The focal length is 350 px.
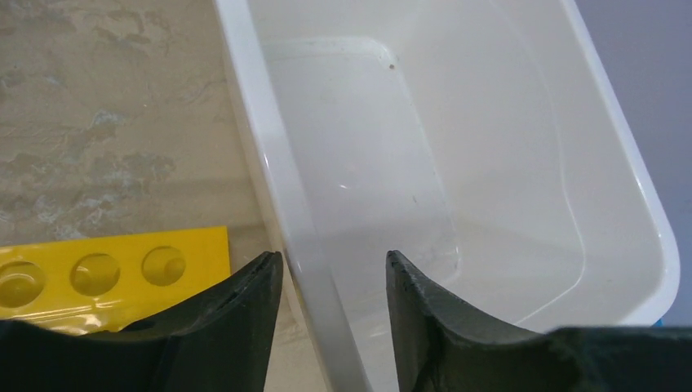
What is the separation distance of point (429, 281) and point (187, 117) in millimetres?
275

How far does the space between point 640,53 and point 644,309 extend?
0.401 m

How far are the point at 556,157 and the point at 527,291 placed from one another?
0.402 feet

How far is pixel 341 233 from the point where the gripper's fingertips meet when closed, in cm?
17.9

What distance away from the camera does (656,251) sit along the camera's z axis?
21.3cm

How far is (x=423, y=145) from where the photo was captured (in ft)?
1.245

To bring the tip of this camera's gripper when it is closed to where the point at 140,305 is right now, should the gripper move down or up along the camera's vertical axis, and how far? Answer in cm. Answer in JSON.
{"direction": "down", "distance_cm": 3.2}

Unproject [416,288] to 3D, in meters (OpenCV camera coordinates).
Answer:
(0.019, 0.025, 0.099)

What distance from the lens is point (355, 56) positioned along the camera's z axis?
378mm

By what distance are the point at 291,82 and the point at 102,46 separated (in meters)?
0.161

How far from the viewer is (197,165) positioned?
298mm

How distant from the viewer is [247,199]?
0.307 m

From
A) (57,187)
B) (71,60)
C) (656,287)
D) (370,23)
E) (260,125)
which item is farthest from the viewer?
(370,23)

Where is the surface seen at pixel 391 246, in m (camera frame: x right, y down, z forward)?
(0.039, 0.045, 0.341)

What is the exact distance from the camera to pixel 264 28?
0.332 m

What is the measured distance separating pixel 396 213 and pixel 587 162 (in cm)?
16.6

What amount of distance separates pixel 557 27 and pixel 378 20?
18.2cm

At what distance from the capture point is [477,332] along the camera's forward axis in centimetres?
6.7

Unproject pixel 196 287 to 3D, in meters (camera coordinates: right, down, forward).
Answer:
(-0.086, 0.049, 0.195)

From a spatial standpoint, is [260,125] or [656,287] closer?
[260,125]

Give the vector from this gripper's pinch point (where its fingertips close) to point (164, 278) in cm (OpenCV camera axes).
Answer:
(-9.6, 2.0, 4.5)

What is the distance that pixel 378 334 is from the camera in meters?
0.318

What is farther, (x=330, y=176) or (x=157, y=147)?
(x=330, y=176)

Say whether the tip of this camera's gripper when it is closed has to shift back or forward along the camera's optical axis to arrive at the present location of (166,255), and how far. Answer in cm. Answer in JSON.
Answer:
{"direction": "forward", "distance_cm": 4.8}

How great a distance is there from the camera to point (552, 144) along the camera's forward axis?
0.263m

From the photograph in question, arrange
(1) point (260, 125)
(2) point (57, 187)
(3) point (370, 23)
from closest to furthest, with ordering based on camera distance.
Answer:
(1) point (260, 125)
(2) point (57, 187)
(3) point (370, 23)

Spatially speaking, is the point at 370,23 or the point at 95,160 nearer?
the point at 95,160
